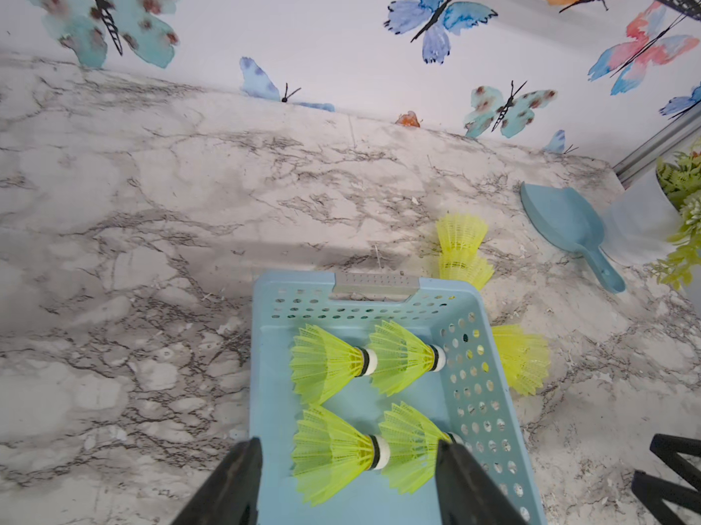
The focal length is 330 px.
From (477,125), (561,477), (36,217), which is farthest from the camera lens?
(477,125)

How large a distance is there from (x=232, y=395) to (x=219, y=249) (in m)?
0.136

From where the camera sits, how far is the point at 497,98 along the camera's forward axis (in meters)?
0.529

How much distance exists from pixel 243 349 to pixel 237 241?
0.108m

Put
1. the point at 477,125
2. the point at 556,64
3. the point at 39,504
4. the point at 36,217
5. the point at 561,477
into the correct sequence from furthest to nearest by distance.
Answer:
the point at 477,125
the point at 556,64
the point at 561,477
the point at 36,217
the point at 39,504

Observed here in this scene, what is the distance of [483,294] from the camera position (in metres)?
0.430

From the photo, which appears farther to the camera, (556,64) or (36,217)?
(556,64)

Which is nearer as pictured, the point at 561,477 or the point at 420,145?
the point at 561,477

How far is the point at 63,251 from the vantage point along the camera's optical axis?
29.1cm

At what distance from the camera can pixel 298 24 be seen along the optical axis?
392 millimetres

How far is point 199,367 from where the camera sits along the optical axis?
0.938ft

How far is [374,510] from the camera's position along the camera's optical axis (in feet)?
0.917

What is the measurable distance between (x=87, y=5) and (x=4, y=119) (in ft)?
0.448

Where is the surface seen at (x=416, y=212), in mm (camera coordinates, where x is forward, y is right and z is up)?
(457, 90, 64)

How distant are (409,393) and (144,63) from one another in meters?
0.465

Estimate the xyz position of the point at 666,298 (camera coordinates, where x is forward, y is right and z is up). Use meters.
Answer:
(0.555, 0.520, -0.055)

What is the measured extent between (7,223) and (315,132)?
1.094ft

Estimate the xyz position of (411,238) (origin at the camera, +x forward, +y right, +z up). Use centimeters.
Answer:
(43.1, 7.9, 2.9)

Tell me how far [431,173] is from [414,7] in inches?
7.66

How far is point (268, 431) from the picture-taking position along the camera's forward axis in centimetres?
27.8

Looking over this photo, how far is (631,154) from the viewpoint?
689 millimetres

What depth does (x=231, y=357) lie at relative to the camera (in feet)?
0.979

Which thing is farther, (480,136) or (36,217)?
(480,136)
